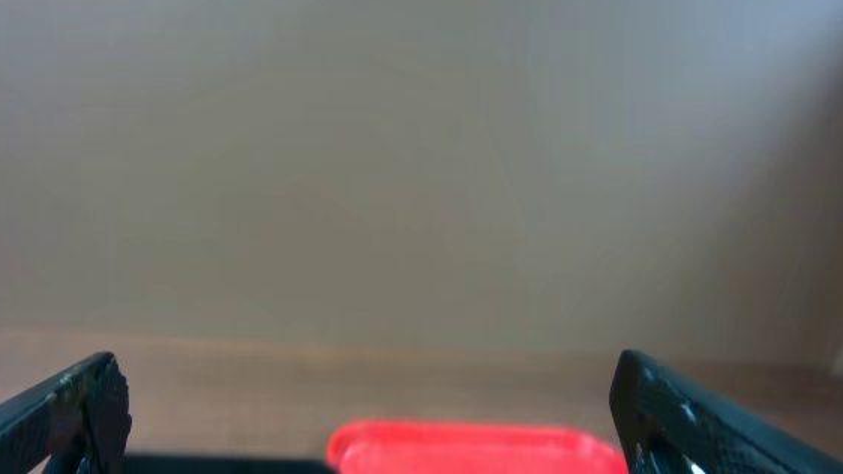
Moving straight along its axis, the tool tip reaches the level of the red tray @ x=380, y=446 after 0.245 m.
In the camera picture, the vertical way to aim at the red tray @ x=380, y=446 is down.
With respect to the fingers, the red tray @ x=380, y=446 is located on the right.
